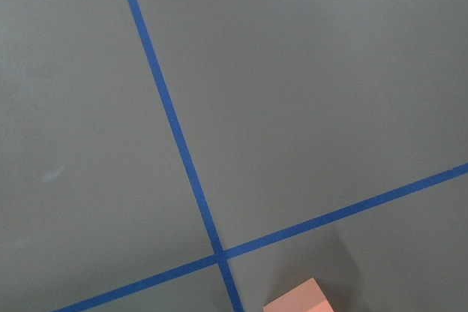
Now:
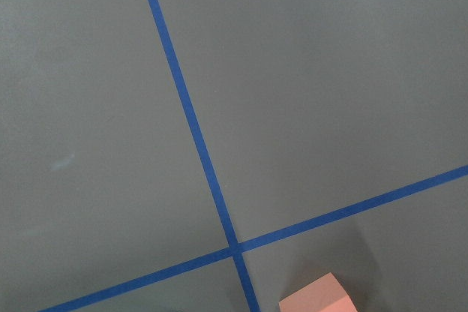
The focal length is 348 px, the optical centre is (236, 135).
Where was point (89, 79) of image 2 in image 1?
[78, 94]
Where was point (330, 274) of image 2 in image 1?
[312, 279]
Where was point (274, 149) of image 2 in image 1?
[256, 159]
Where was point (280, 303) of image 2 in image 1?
[264, 308]
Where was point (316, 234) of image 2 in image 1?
[298, 240]
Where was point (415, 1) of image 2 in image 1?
[391, 14]
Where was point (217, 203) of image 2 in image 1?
[202, 212]
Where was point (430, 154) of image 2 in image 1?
[407, 162]
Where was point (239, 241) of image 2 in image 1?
[224, 248]
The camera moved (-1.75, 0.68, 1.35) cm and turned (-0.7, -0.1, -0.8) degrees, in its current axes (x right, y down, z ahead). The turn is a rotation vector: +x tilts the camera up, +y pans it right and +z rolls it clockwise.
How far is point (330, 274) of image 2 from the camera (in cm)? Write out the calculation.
Match in image 1: (312, 279)
Lens distortion: small
With the camera's turn undone = (312, 279) rotated by (0.7, 0.1, 0.8) degrees = (310, 275)
Parallax in x = 310 - 330 = -20 px
Pixels from centre = 310 - 236 = 74 px
Depth = (focal length * move right - pixels from centre * move ahead) / parallax = (348 * (-1.75) - 74 * 1.35) / (-20) = (-609 - 99.9) / (-20) = -708.9 / (-20) = 35.4 cm
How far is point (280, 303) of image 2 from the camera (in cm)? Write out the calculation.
Match in image 1: (264, 308)
Lens distortion: small
With the camera's turn undone = (264, 308) rotated by (0.7, 0.1, 0.8) degrees = (262, 303)
Parallax in x = 262 - 280 = -18 px
Pixels from centre = 262 - 236 = 26 px
Depth = (focal length * move right - pixels from centre * move ahead) / parallax = (348 * (-1.75) - 26 * 1.35) / (-18) = (-609 - 35.1) / (-18) = -644.1 / (-18) = 35.8 cm
